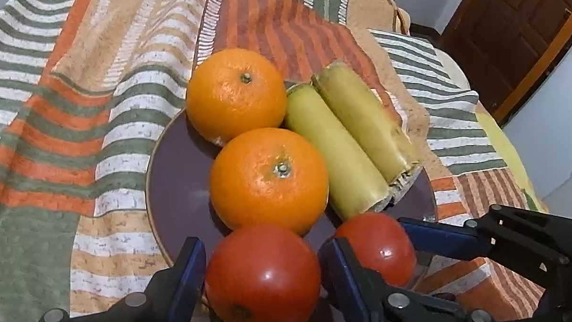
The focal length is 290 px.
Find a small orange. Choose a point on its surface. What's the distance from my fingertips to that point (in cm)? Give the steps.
Where the fingertips would meet: at (268, 245), depth: about 13.1 cm
Small orange: at (234, 93), depth: about 16.5 cm
Forward = object depth - fingertip depth = 16.5 - 13.1 = 3.4 cm
Right of the fingertips: about -2.0 cm
Down from the fingertips: about -7.9 cm
Distance = sqrt(forward^2 + right^2 + down^2) = sqrt(3.4^2 + (-2.0)^2 + (-7.9)^2) = 8.8 cm
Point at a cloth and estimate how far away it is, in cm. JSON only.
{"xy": [18, 164], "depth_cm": 14.6}
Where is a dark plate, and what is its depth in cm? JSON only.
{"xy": [179, 207], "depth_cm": 15.9}
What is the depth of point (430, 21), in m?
1.786
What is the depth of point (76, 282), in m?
0.127
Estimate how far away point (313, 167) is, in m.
0.149
